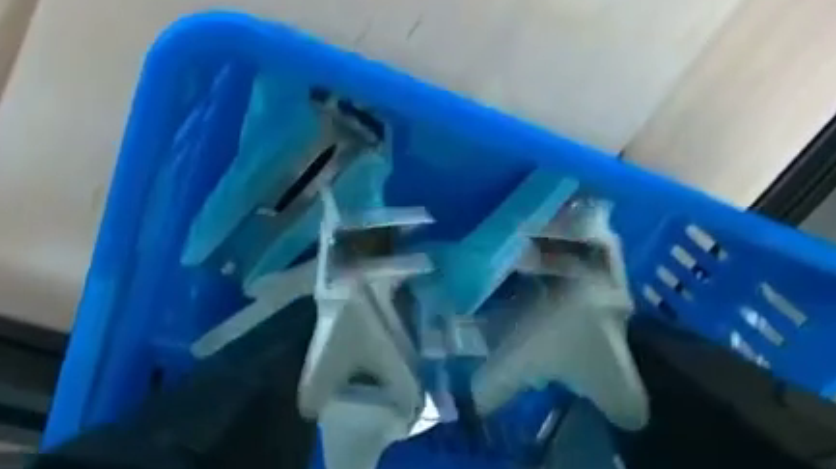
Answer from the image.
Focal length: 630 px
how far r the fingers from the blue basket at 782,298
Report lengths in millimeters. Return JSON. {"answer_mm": 89}
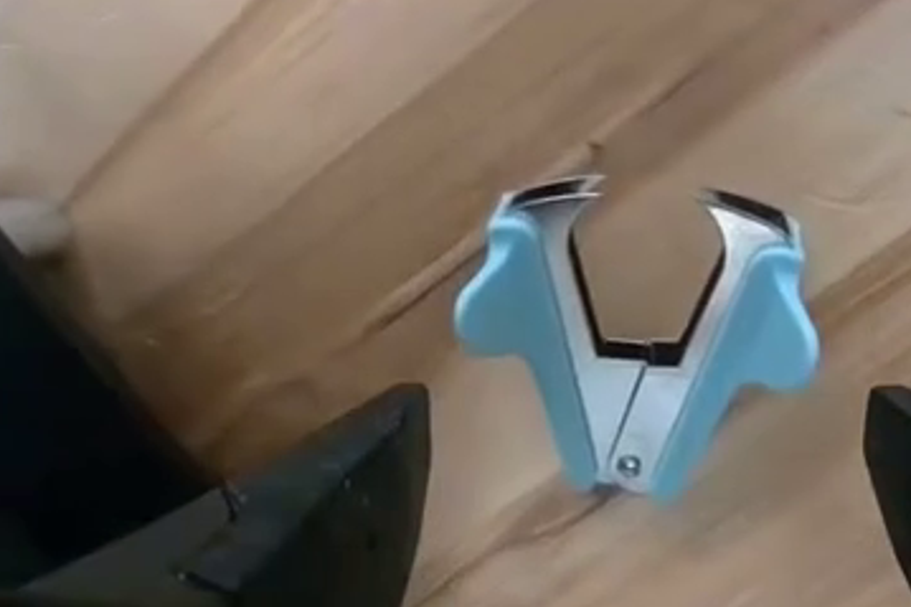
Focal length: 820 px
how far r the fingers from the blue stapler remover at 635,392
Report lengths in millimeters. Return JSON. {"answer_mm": 21}
